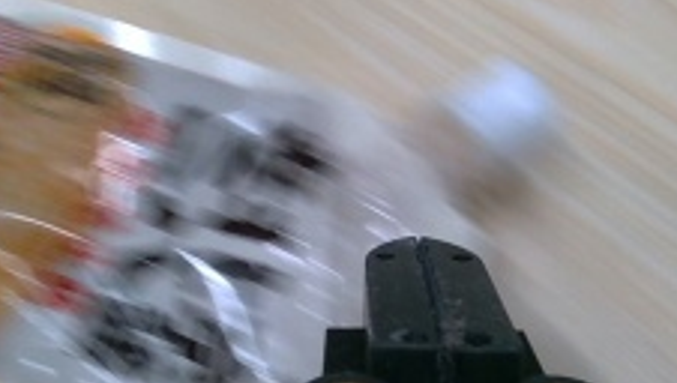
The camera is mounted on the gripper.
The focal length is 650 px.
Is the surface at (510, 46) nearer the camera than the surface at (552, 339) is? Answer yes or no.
no
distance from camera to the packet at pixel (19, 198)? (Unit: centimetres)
14.4 centimeters
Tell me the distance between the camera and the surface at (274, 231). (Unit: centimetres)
13.8 centimeters
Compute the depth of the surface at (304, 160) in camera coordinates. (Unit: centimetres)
14.5 centimeters
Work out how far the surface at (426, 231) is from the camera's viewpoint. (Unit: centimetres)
13.9 centimeters
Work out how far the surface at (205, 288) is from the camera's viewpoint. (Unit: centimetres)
13.5 centimeters
